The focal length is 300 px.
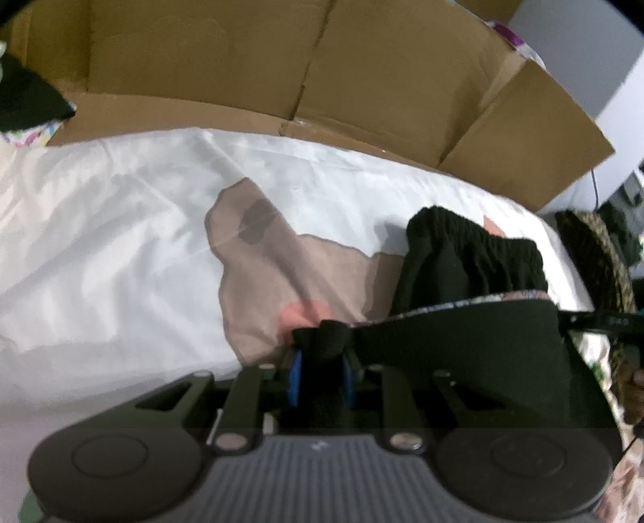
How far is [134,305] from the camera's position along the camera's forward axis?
13.6cm

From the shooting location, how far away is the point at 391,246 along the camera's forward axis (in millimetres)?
229

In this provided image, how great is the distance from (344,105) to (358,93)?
2.3cm

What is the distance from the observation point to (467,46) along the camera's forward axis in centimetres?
22.3

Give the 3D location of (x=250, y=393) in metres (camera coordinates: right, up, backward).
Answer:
(-0.021, -0.033, -0.083)

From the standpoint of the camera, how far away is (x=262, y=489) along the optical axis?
4.3 cm

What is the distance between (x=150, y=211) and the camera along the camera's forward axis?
169mm

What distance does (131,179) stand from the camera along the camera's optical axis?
0.576 ft

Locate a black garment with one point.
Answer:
(475, 322)

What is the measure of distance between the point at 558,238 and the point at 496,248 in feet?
1.014

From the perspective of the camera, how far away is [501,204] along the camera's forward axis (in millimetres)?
353

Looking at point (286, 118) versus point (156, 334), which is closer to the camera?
point (156, 334)

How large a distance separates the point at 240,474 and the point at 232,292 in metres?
0.123

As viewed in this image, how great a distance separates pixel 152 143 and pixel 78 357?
0.593 feet

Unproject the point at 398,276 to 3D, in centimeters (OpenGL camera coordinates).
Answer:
(5.6, 0.4, -21.3)

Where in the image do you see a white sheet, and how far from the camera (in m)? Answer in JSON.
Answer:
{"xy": [121, 262], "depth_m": 0.145}

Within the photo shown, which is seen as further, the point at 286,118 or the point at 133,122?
the point at 286,118

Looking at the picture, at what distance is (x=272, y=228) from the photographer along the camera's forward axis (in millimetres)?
182

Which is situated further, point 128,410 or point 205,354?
point 205,354
